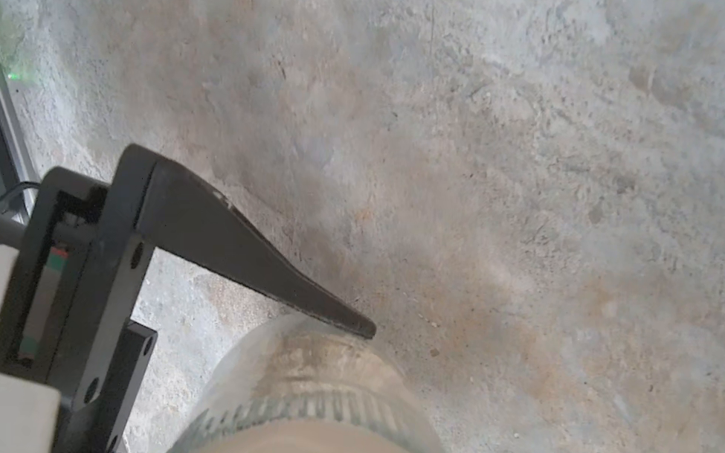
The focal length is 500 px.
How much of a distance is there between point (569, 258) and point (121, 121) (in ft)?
0.819

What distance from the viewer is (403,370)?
0.771 ft

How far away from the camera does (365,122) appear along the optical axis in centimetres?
24.2

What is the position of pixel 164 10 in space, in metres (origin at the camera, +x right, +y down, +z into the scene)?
(-0.110, -0.109, 0.280)

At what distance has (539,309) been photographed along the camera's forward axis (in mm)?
216

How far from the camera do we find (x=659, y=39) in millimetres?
204

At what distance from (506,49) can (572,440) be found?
15.1 centimetres

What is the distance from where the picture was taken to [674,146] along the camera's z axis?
202 mm

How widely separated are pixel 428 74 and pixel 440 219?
0.192 ft

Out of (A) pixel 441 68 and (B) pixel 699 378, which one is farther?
(A) pixel 441 68

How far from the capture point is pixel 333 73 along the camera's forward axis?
247 mm

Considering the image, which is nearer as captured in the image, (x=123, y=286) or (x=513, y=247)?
(x=123, y=286)

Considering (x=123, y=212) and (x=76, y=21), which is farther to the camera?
(x=76, y=21)

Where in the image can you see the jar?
[324,399]

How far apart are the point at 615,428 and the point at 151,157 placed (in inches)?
7.76

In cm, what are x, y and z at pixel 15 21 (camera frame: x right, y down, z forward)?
(-22.8, -12.4, 32.2)

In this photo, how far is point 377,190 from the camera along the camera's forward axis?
0.786ft

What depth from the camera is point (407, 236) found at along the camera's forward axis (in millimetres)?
235
